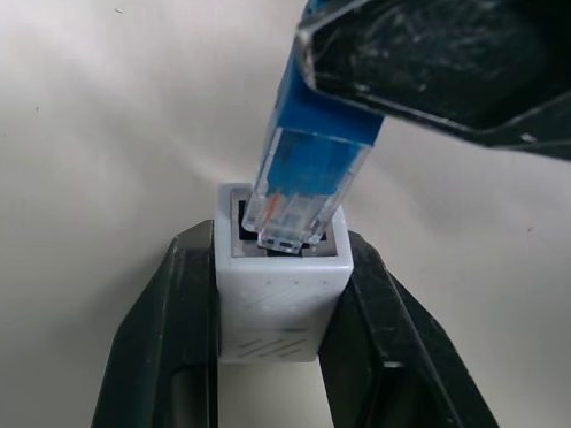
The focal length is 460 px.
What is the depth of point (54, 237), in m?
0.10
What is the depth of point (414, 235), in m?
0.12
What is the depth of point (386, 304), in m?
0.07
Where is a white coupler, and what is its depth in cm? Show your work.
Position in the image: (280, 291)
Opposite edges: (216, 274), (351, 270)
Size in pixels = √((351 − 216)² + (274 − 270)²) = 135 px
True size ≈ 2.1 cm
Distance = focal length × true size ÷ size in pixels = 460 × 2.1 ÷ 135 = 7.2 cm
